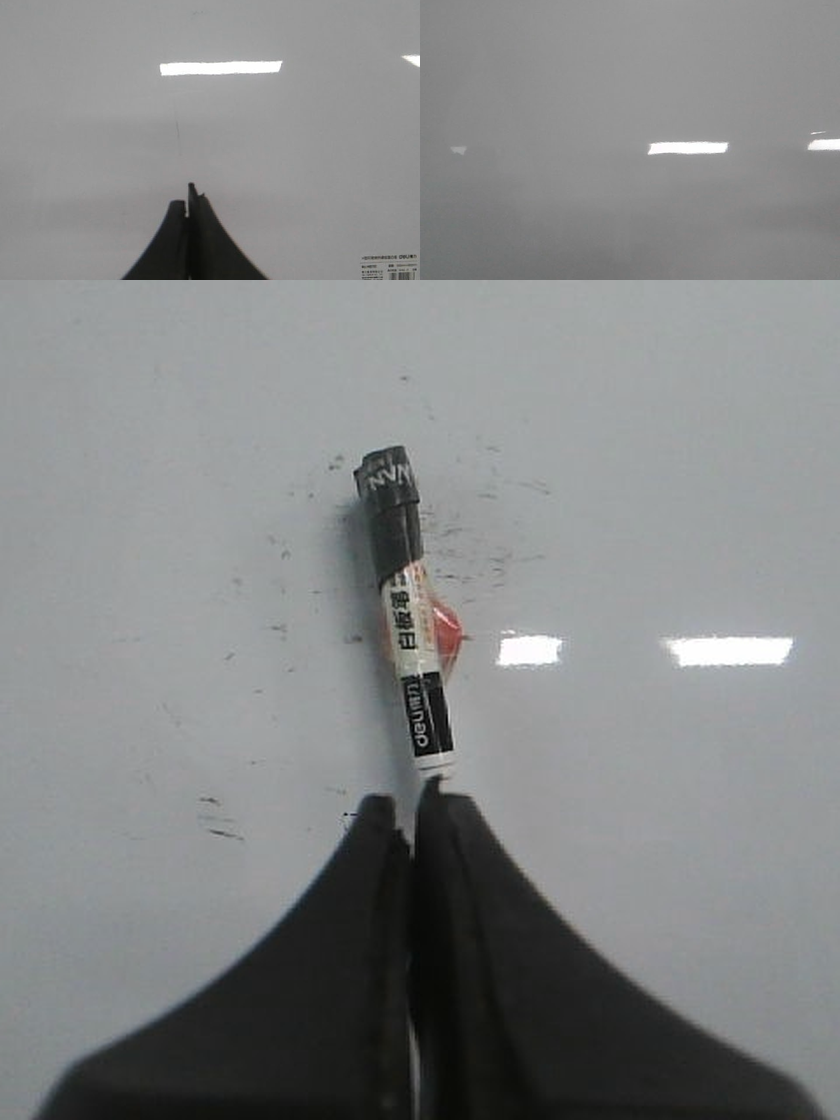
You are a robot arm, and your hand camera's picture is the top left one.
(1) How much left-right adjustment before the fingers are lined up with the small printed sticker at [389, 270], in centimetres?
Solution: Right 17.6 centimetres.
(2) Forward distance along the gripper's axis, fingertips to the small printed sticker at [389, 270], in centimetres?
Solution: Roughly 16.3 centimetres.
